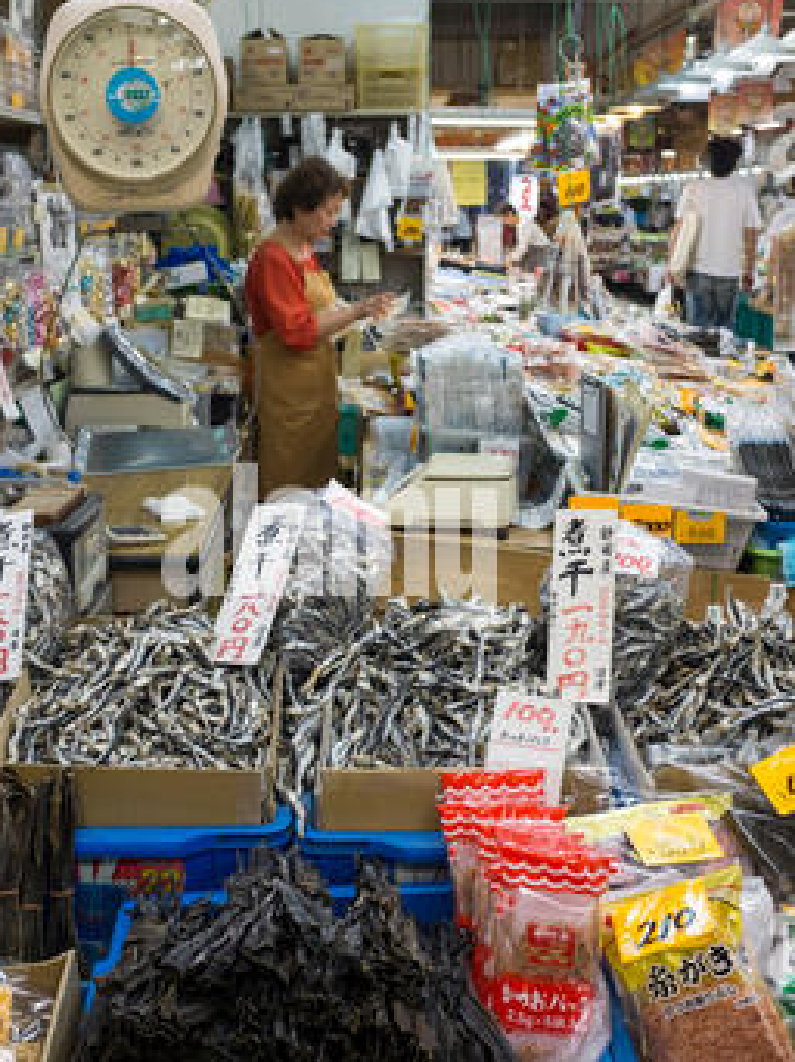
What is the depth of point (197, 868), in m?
2.039
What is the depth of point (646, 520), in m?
3.184
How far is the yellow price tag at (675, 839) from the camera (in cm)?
187.1
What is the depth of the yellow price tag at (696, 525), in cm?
317.0
